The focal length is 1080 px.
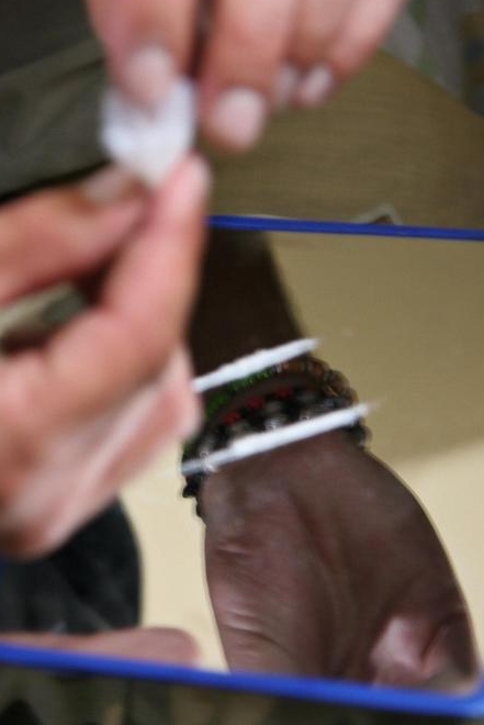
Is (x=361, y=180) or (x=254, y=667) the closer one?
(x=254, y=667)

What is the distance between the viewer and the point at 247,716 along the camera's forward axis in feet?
1.29

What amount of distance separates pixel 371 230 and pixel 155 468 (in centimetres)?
16

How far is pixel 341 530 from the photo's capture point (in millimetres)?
461

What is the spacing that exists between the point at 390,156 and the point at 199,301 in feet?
0.47

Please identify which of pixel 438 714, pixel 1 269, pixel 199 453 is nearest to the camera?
pixel 1 269

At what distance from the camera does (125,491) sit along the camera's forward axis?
46 cm

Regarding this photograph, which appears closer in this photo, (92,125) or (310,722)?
(310,722)

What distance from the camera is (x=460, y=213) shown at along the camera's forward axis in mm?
547

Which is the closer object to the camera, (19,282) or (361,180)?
(19,282)

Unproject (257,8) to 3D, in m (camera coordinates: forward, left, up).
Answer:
(0.26, 0.00, 0.09)

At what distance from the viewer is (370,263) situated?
51cm

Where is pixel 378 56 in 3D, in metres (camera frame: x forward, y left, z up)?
(0.58, -0.07, 0.17)

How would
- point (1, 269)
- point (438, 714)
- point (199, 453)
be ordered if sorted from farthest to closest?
point (199, 453) → point (438, 714) → point (1, 269)

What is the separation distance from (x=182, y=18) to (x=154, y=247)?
0.06 m

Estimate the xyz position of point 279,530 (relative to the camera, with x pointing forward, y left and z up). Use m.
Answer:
(0.47, -0.02, -0.07)

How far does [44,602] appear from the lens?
44 centimetres

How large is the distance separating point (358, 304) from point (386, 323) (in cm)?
2

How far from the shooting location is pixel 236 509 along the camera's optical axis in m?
0.47

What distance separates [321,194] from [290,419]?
13 centimetres

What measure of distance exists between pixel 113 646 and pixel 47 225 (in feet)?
0.69

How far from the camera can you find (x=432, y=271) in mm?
509

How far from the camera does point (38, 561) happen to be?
1.48ft
